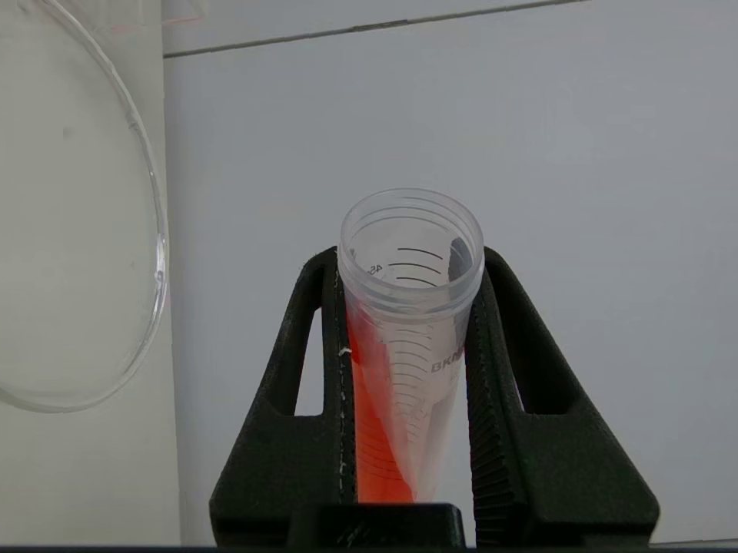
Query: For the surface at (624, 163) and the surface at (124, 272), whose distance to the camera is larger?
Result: The surface at (624, 163)
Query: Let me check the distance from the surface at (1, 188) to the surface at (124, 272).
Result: 9.8 cm
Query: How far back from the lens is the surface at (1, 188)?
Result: 21.1 cm
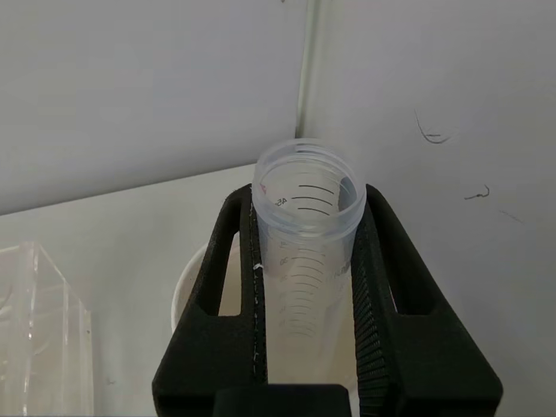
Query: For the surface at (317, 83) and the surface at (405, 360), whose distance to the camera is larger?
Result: The surface at (317, 83)
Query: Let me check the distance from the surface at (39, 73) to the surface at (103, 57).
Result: 4.0 cm
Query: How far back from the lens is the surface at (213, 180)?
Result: 31.5 cm
